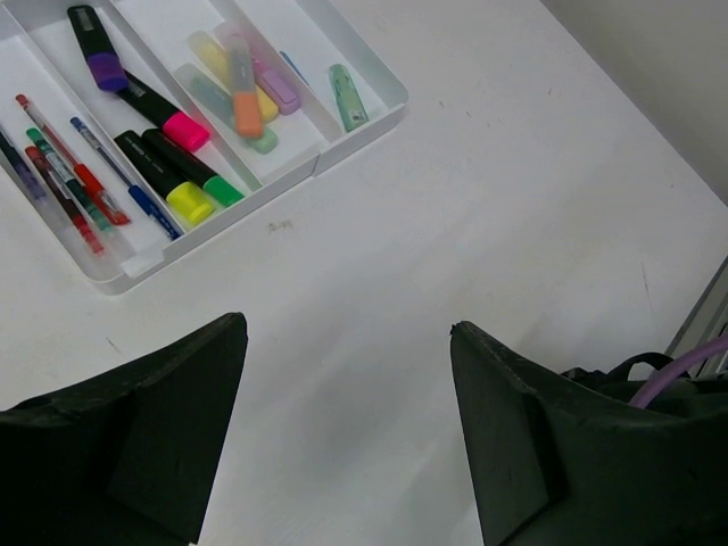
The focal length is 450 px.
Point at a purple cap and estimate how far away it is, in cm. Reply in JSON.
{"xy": [105, 65], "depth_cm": 39.5}
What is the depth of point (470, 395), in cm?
12.3
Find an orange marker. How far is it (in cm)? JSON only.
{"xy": [248, 118], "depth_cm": 41.2}
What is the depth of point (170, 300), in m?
0.380
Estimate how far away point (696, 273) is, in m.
0.585
